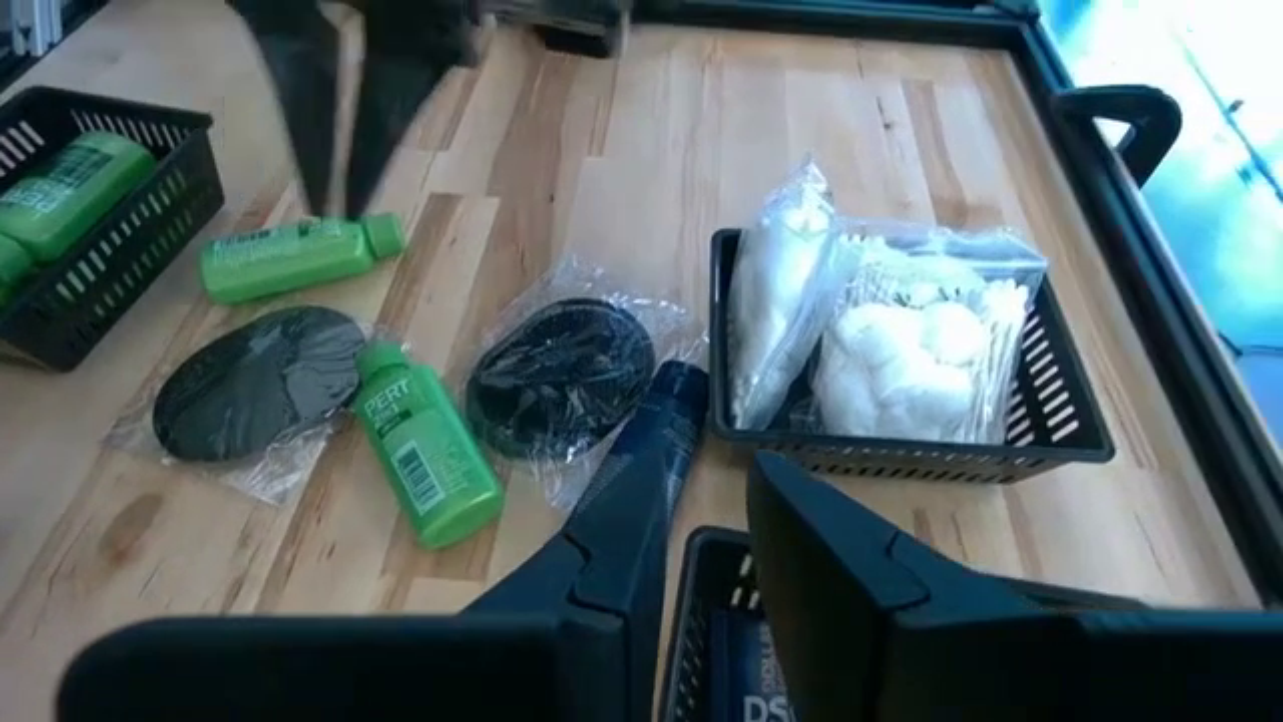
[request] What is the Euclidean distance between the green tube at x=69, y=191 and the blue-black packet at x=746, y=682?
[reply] About 15.3 in
